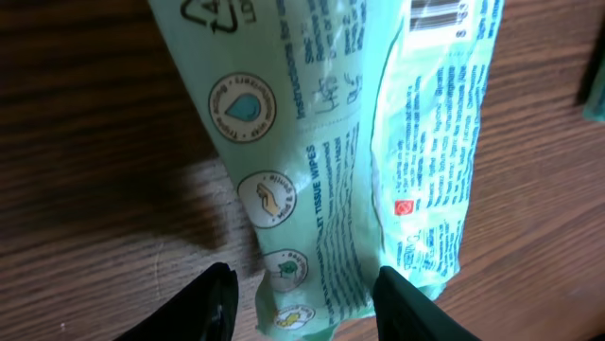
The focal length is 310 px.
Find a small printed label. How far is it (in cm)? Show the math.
Location: (242, 98)
Endpoints: (242, 73), (242, 142)
Apparent span = 142 − 73 = 69 px
True span ≈ 1.3 cm
Depth = focal length × true span ÷ apparent span = 310 × 1.3 ÷ 69 = 5.8 cm
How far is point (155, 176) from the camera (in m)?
0.086
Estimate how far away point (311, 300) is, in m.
0.090
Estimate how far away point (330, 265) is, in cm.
8.6
